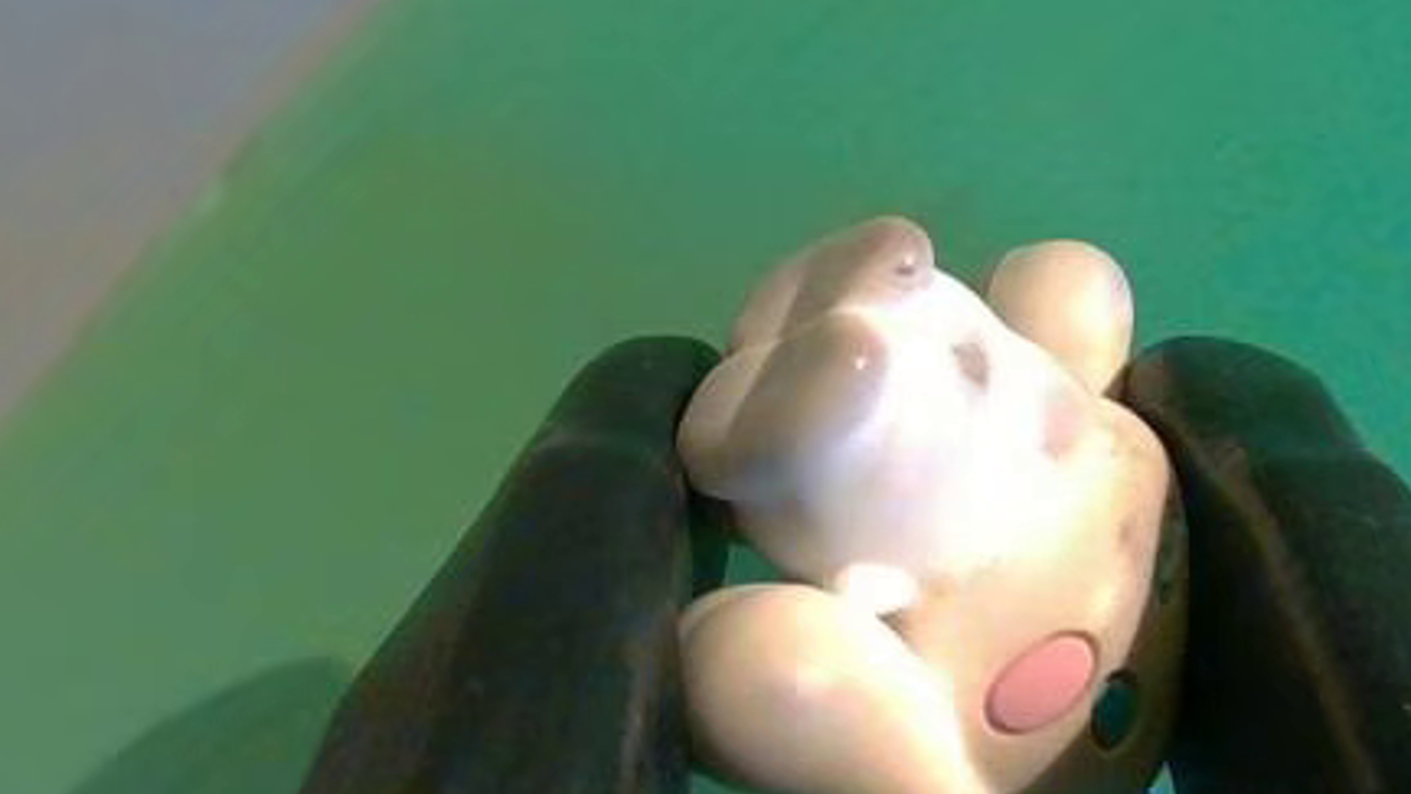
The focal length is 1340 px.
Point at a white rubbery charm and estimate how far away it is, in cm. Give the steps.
Location: (916, 439)
Opposite edges: (773, 559), (1182, 553)
Size in pixels = √((1182 − 773)² + (559 − 553)²) = 409 px
Actual size ≈ 2.4 cm
Depth = focal length × actual size / size in pixels = 1340 × 2.4 / 409 = 7.9 cm
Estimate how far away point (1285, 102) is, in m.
0.10
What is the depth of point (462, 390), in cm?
13.0
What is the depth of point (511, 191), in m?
0.12
